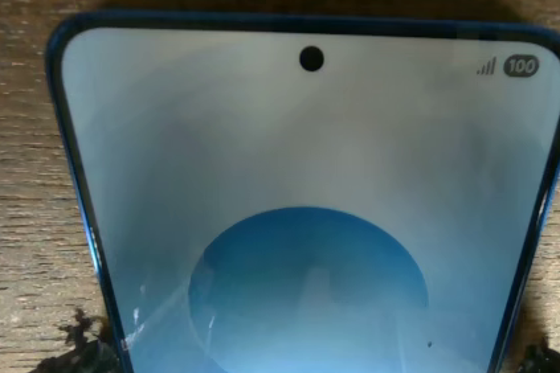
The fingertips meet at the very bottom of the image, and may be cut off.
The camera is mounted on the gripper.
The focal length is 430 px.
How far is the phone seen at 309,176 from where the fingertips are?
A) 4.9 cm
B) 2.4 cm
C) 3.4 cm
A)

